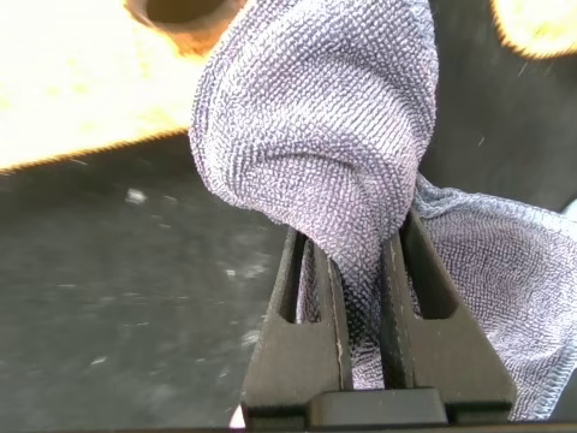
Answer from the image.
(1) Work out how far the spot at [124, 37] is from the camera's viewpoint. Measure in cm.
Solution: About 17.3 cm from the camera.
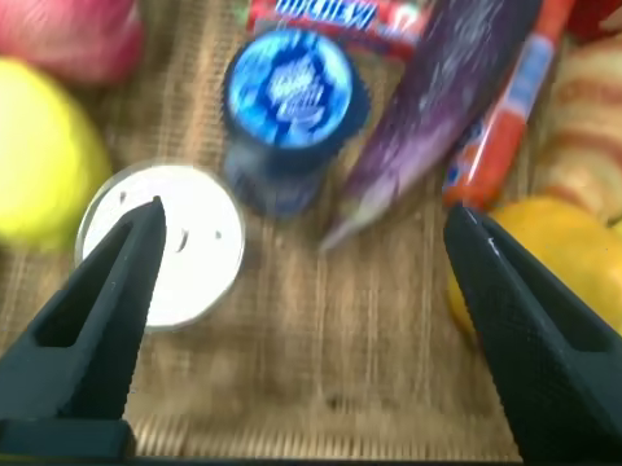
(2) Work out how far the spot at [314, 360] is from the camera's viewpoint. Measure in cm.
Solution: About 20.5 cm from the camera.
